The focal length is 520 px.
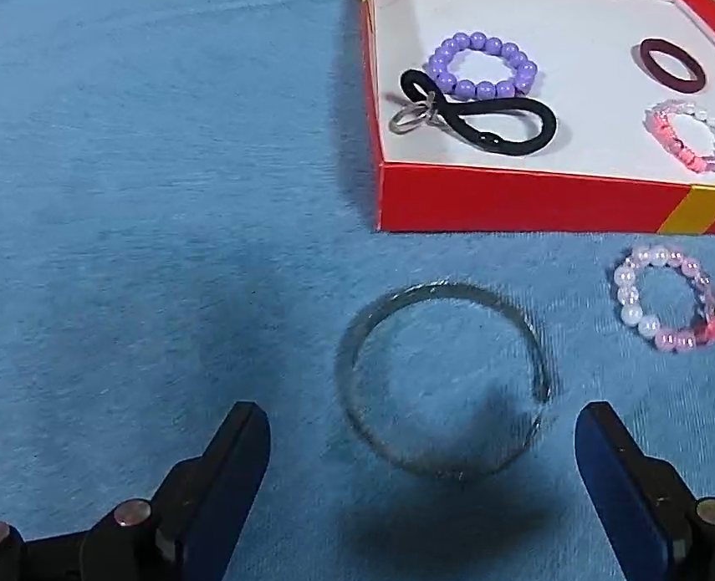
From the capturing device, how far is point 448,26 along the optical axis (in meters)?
0.263

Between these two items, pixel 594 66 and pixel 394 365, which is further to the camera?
pixel 594 66

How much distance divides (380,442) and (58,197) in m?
0.174

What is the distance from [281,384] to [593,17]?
0.993ft

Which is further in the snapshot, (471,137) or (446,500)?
(471,137)

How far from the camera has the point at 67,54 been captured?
0.895 feet

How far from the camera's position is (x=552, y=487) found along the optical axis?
135 millimetres

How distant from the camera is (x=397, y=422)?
148mm

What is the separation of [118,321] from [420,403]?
10.6 cm

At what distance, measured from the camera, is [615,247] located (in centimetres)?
17.7

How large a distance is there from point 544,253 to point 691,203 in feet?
0.205

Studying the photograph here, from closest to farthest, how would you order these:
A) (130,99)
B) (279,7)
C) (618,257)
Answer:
(618,257)
(130,99)
(279,7)

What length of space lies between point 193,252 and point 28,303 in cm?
7.2

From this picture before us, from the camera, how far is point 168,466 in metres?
0.142

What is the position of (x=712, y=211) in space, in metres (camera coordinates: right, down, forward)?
(0.140, -0.031, 0.166)

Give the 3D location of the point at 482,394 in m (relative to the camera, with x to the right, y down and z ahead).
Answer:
(0.037, 0.032, 0.151)

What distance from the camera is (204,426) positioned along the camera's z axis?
0.485 feet

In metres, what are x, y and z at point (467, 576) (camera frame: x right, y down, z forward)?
(0.029, 0.080, 0.125)

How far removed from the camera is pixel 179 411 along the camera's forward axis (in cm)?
15.0

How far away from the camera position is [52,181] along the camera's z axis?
205mm

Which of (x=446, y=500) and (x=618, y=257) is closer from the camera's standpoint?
(x=446, y=500)

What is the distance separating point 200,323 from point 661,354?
15.7cm

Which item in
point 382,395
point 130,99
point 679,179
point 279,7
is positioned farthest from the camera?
point 279,7
